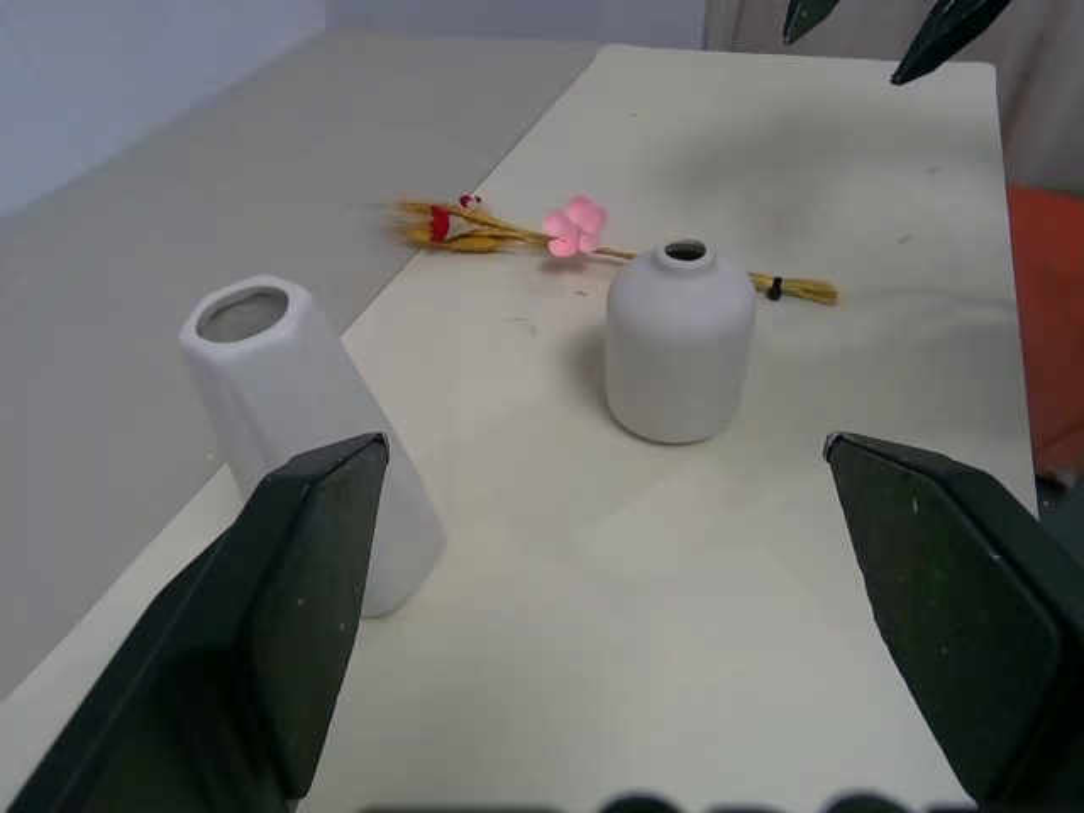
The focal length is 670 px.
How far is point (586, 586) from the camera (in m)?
0.28
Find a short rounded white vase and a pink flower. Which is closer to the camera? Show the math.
Short rounded white vase: at (680, 304), depth ≈ 27.5 cm
Pink flower: at (573, 227), depth ≈ 42.0 cm
Depths: 27.5 < 42.0
Closer: short rounded white vase
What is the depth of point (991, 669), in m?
0.07
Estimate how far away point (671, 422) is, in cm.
30.8
